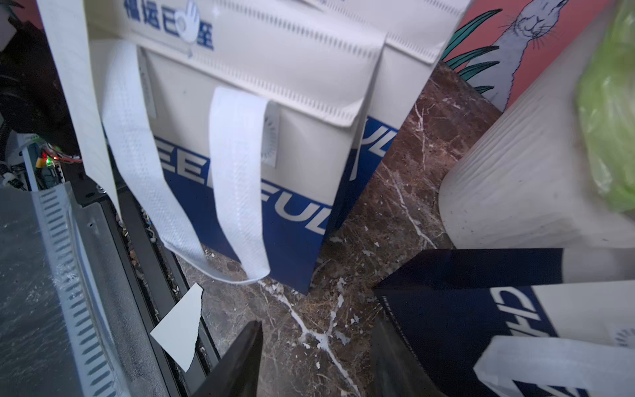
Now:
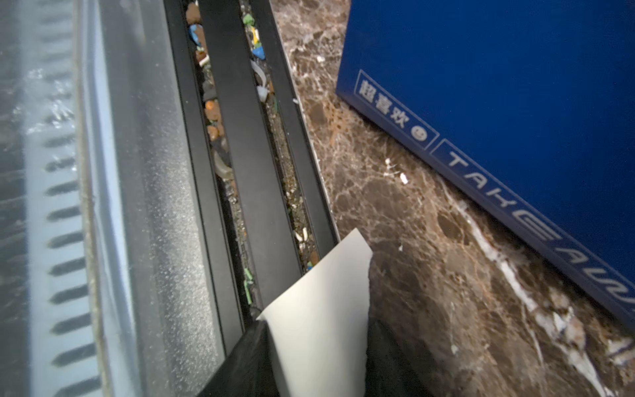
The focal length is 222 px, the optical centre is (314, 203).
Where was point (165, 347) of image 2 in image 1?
[125, 344]
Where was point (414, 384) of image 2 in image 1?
on the gripper
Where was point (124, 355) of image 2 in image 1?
[110, 352]
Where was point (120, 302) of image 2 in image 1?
[105, 336]
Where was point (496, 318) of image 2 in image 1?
[250, 294]
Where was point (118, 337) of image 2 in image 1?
[106, 347]
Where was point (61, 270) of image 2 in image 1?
[80, 333]
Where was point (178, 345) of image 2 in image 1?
[129, 342]
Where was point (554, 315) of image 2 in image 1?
[272, 285]
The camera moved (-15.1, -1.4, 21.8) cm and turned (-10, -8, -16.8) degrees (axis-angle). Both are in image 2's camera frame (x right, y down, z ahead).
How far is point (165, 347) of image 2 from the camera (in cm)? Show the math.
Match in image 1: (125, 344)
Lens distortion: small, but non-square pixels can throw off triangulation
Depth by eye ≈ 8.9 cm
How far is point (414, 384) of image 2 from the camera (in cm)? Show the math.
Match in image 1: it moves with the camera, so can't triangulate
Depth by eye ≈ 6.2 cm
